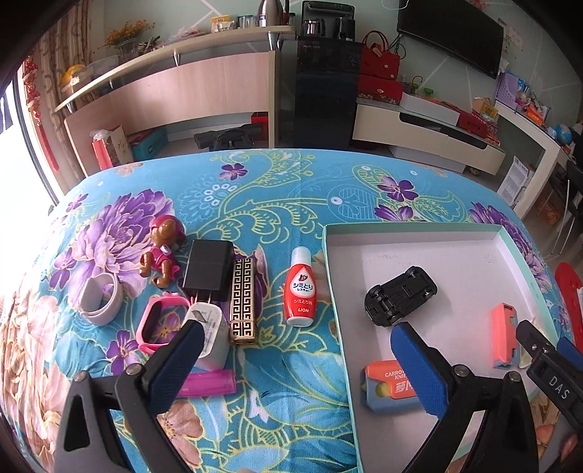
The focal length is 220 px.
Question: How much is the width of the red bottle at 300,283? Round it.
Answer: Around 3 centimetres

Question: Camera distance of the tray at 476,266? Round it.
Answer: Around 22 centimetres

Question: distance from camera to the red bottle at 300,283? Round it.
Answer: Around 19 centimetres

